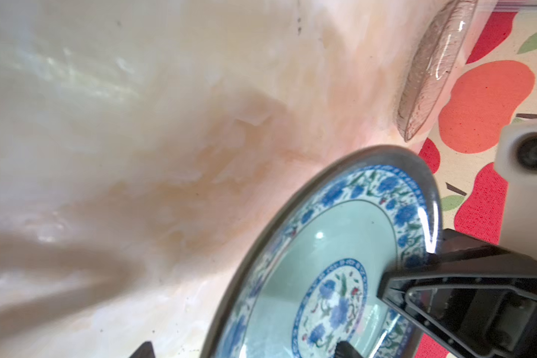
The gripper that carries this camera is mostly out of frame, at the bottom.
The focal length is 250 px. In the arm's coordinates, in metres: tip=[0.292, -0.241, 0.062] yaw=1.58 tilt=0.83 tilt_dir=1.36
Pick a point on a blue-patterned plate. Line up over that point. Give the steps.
Blue-patterned plate: at (359, 225)
Where the gripper would land: (166, 276)
Gap right in the image ≈ 0.063 m
Gap up in the image ≈ 0.027 m
Image right, in the arm's axes = (cos(yaw), sin(yaw)) = (cos(1.58), sin(1.58)) = (-0.009, 1.000)
Image up, in the arm's axes = (-sin(yaw), cos(yaw)) = (-1.000, -0.009)
Move = gap right × image right + gap up × image up = 0.063 × (-0.009, 1.000) + 0.027 × (-1.000, -0.009) = (-0.028, 0.063) m
Target = tip + move = (0.292, -0.241) + (-0.028, 0.063) = (0.264, -0.178) m
Distance to move = √((-0.028)² + 0.063²) = 0.069 m
Already lined up (within 0.02 m)? 0.069 ≥ 0.02, so no
